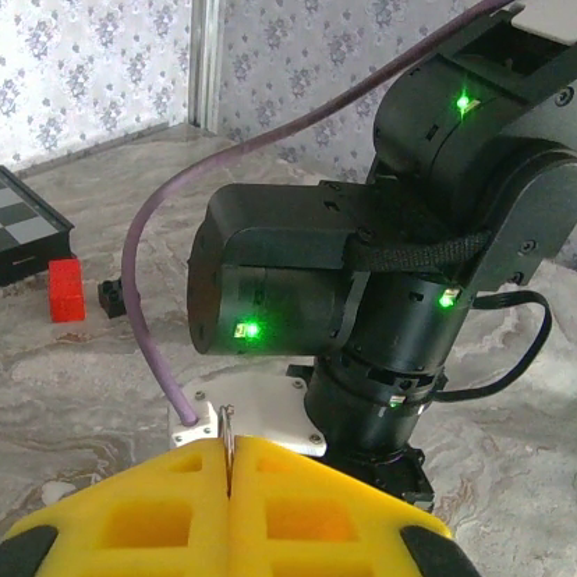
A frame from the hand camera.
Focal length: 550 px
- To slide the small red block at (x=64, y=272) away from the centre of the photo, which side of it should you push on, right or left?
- right
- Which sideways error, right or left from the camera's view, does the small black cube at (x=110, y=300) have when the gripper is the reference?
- left
